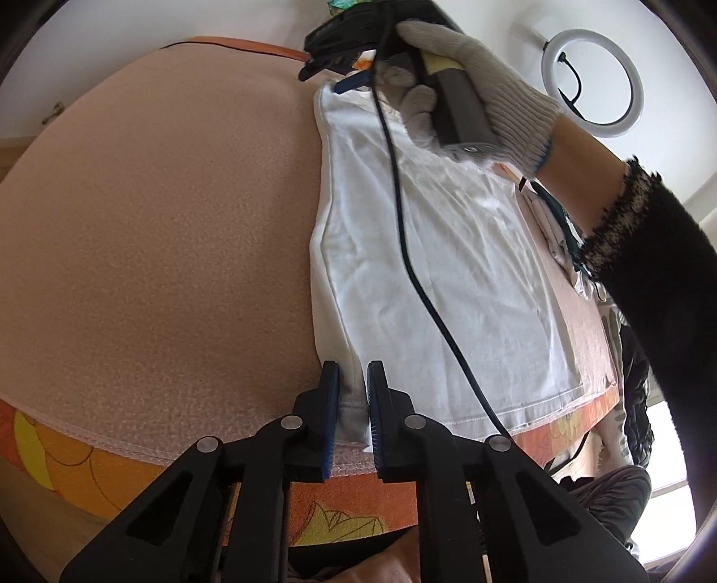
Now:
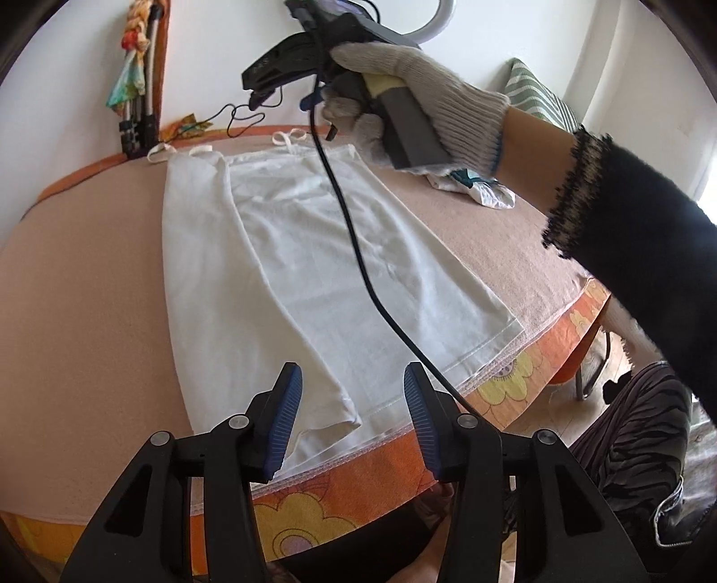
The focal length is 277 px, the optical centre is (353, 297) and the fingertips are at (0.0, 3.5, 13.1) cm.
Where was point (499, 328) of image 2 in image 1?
[575, 386]
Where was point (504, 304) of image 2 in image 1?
[579, 371]
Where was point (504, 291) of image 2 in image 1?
[577, 362]
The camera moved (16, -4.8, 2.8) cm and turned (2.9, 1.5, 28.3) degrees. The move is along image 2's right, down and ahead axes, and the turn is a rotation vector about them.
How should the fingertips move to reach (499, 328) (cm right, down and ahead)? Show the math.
In image 1: (575, 386)
Lens distortion: too large to triangulate
Depth ≈ 22.6 cm
Right of the camera ≈ 13.4 cm
Down from the camera ≈ 2.9 cm
From the fingertips = (right, down, depth) - fingertips = (13.4, 2.9, 22.6) - (0.0, 3.5, 13.1) = (13.4, -0.6, 9.5) cm
Between the fingers? no
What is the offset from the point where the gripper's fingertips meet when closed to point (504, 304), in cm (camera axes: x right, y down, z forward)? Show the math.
In image 1: (579, 371)
Lens distortion: too large to triangulate
Depth ≈ 24.5 cm
Right of the camera ≈ 15.0 cm
Down from the camera ≈ 0.7 cm
From the fingertips = (right, down, depth) - fingertips = (15.0, 0.7, 24.5) - (0.0, 3.5, 13.1) = (15.0, -2.8, 11.4) cm
Between the fingers? no
